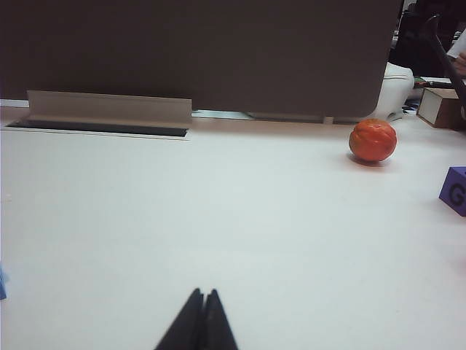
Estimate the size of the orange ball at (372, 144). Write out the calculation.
Real size ≈ 7.4 cm
Opposite edges: (372, 119), (372, 161)
Size in pixels = 161 - 119 = 42 px
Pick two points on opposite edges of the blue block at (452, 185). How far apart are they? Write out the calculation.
Real size ≈ 5.7 cm
Opposite edges: (452, 167), (452, 208)
Size in pixels = 208 - 167 = 41 px
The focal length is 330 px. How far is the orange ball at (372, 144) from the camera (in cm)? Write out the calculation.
Depth = focal length × real size / size in pixels = 330 × 7.4 / 42 = 58.1 cm
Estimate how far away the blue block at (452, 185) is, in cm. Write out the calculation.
Depth = focal length × real size / size in pixels = 330 × 5.7 / 41 = 45.9 cm
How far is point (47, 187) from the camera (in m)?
0.476
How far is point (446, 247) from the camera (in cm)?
39.0
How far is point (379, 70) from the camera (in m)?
0.711
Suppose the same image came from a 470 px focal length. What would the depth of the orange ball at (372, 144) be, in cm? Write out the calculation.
Depth = focal length × real size / size in pixels = 470 × 7.4 / 42 = 82.8 cm
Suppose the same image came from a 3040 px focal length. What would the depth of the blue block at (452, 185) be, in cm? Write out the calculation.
Depth = focal length × real size / size in pixels = 3040 × 5.7 / 41 = 422.6 cm
